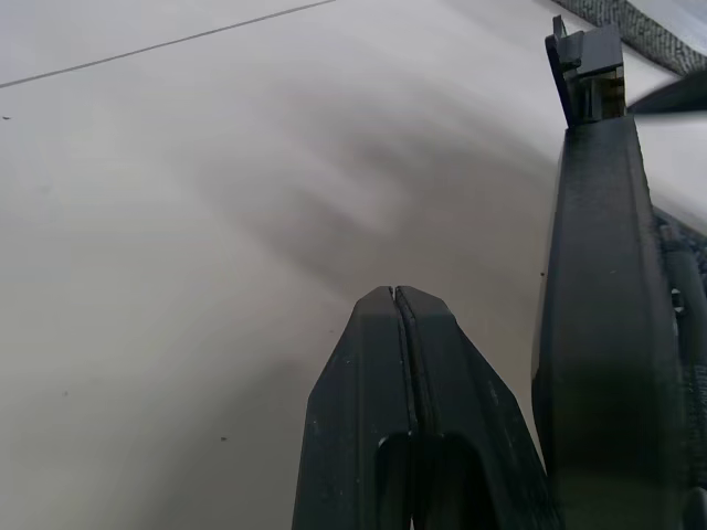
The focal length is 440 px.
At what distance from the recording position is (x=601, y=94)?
0.13 meters

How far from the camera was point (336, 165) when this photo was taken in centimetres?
16.1

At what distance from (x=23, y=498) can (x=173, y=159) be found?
0.315 ft

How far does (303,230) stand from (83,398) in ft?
0.24

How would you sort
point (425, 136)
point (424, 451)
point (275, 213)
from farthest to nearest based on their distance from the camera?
point (425, 136), point (275, 213), point (424, 451)

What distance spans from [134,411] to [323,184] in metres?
0.09

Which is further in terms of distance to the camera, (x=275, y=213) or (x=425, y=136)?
(x=425, y=136)

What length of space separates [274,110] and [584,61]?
109 mm

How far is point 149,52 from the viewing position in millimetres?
167

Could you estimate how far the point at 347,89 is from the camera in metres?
0.20

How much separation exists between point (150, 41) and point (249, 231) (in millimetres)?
105

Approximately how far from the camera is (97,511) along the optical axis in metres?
0.08

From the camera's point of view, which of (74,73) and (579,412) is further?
(74,73)

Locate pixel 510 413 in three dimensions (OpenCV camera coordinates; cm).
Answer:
(2.3, 2.1, 6.3)

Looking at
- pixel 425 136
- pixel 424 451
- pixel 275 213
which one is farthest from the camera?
pixel 425 136

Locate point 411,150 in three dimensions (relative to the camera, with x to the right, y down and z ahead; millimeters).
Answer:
(25, -51, 185)

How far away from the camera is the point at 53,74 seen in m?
0.14

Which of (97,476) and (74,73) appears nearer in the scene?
(97,476)

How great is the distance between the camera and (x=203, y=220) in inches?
4.90

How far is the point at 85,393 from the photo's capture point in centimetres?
8.8

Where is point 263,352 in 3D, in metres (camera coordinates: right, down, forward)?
(-0.022, 0.020, 0.106)

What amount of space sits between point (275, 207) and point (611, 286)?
0.10 m

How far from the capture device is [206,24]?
7.65 inches
